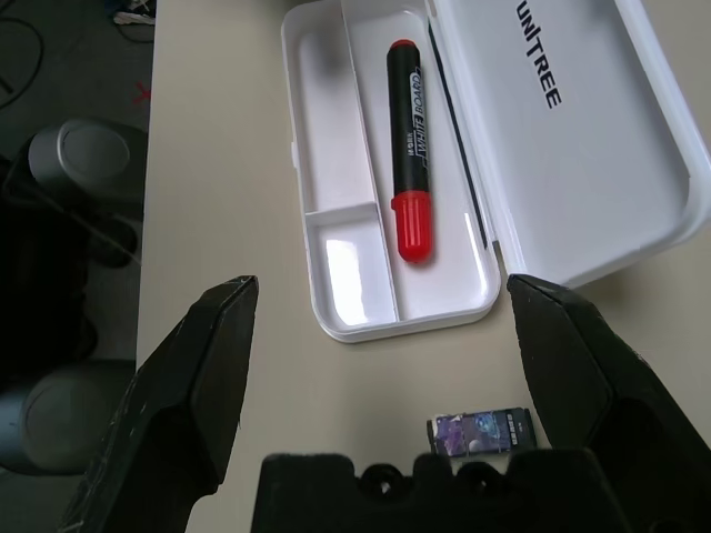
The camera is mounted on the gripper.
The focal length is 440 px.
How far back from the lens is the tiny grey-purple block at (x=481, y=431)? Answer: I'd estimate 177 millimeters.
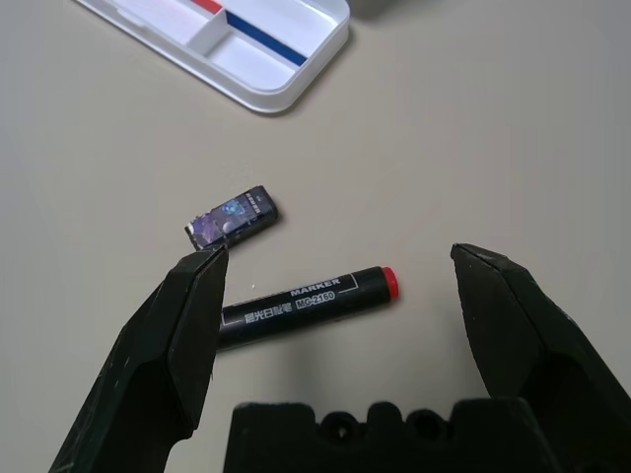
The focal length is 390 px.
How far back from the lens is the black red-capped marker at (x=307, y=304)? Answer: I'd estimate 168 millimeters.
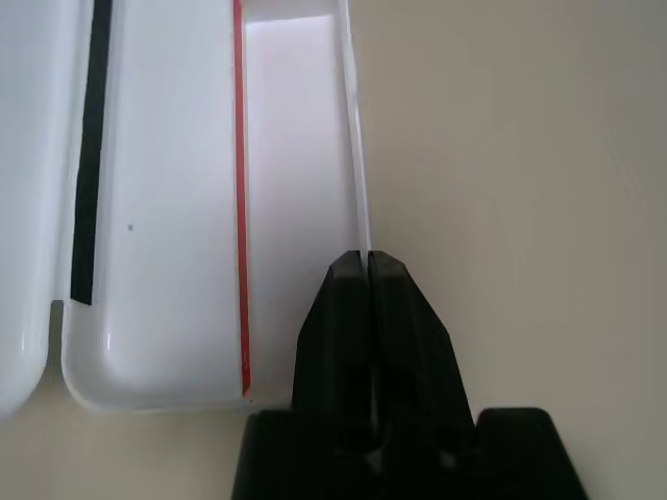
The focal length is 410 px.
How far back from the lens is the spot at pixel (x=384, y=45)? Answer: I'd estimate 136 millimeters.
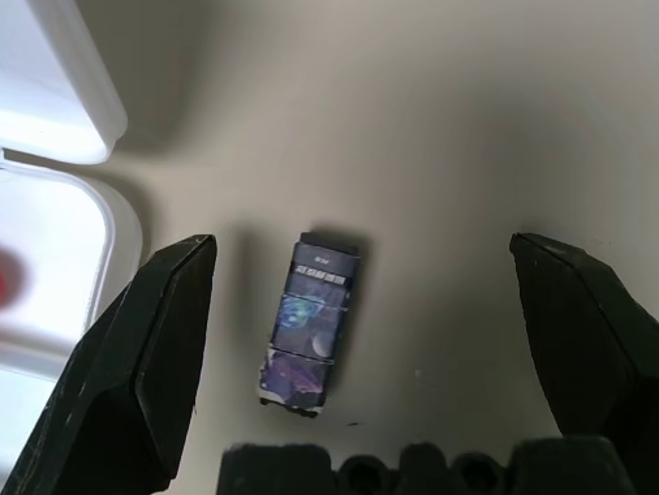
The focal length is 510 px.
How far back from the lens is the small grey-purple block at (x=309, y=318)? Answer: I'd estimate 123 millimeters.
